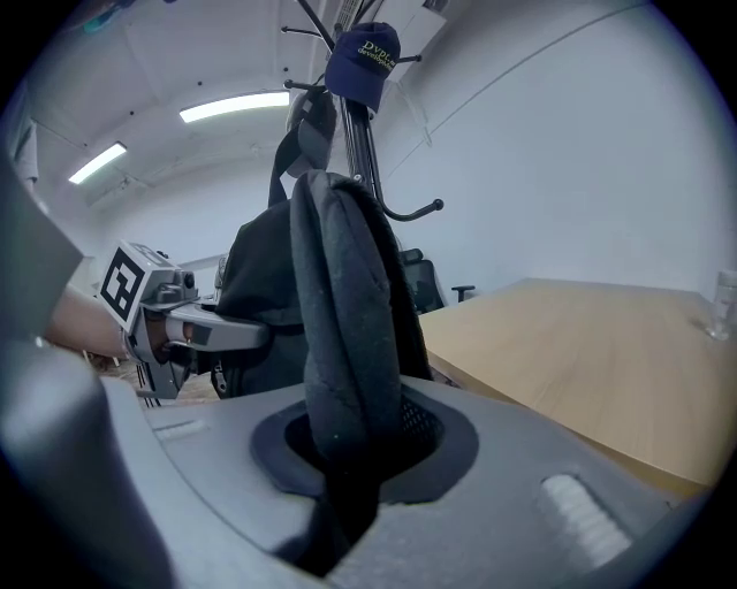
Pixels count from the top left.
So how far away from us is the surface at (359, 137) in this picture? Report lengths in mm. That's 241 mm.
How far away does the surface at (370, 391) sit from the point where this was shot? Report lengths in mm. 69 mm or so.
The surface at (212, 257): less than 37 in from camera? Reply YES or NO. NO
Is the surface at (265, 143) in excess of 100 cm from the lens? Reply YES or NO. YES
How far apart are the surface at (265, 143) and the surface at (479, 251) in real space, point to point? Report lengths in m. They're about 3.170 m apart.
